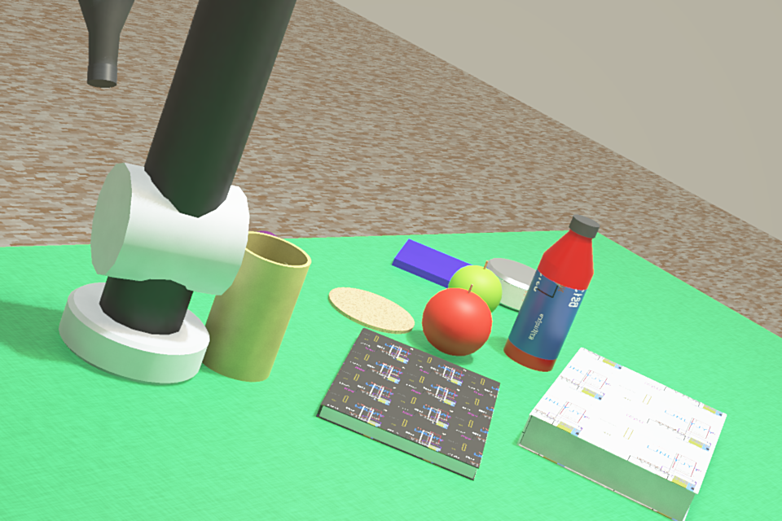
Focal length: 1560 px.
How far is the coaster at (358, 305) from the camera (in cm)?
164.8
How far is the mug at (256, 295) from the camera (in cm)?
139.1
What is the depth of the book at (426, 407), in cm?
142.3
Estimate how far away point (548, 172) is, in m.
5.795
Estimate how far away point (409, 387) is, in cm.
145.2
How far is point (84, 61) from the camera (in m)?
4.934
